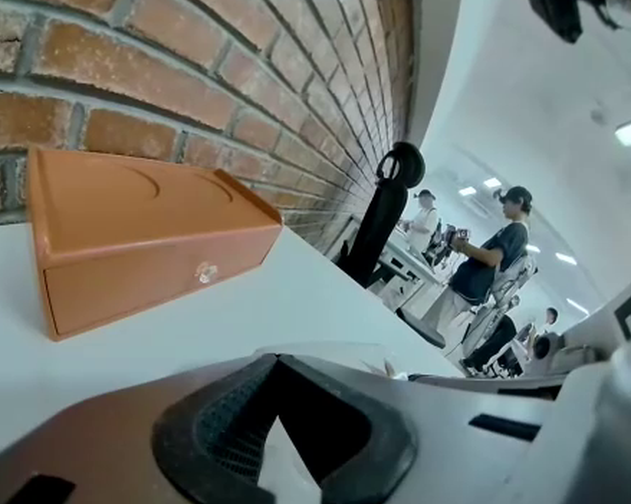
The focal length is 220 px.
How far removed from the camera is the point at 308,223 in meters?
0.879

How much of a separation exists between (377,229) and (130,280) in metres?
0.747

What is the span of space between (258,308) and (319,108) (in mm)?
423

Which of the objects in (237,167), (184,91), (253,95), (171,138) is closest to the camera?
(184,91)

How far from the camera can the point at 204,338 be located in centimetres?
15.5

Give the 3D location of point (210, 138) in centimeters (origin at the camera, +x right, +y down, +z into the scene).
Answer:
(-13.5, -15.5, 24.8)

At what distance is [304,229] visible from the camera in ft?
2.872

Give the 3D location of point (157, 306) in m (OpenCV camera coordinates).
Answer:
(-0.129, 0.047, 0.146)

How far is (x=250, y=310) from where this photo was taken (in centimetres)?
21.6

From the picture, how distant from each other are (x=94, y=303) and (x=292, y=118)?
1.336ft

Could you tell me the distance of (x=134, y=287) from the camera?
0.113 m

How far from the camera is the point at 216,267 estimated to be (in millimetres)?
175

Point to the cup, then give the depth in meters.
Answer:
[381,356], 0.278 meters

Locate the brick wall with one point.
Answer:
(97, 16)

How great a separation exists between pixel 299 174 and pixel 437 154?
9.419 ft

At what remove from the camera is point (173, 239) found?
12.5 centimetres

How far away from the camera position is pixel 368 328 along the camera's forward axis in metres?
0.337

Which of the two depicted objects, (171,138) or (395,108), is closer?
(171,138)

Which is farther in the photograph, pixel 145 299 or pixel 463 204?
pixel 463 204
